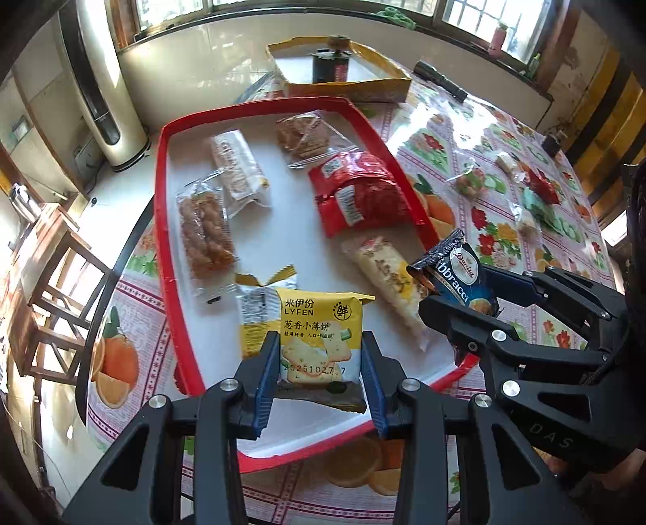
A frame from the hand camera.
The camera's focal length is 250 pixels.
* **camera depth of the point at (369, 290):** 187 mm.
* **depth offset the point at (418, 140) relative to the point at (257, 160):** 80 mm.
* **camera depth of the point at (170, 292):** 142 mm.
* **which farther the point at (500, 265) or the point at (203, 379):** The point at (500, 265).
* **true distance the point at (500, 265) to the point at (369, 290):** 186 mm.
* **distance camera to the point at (352, 166):** 180 mm.
* **the point at (170, 292) to the point at (203, 379) straight line:** 61 mm.
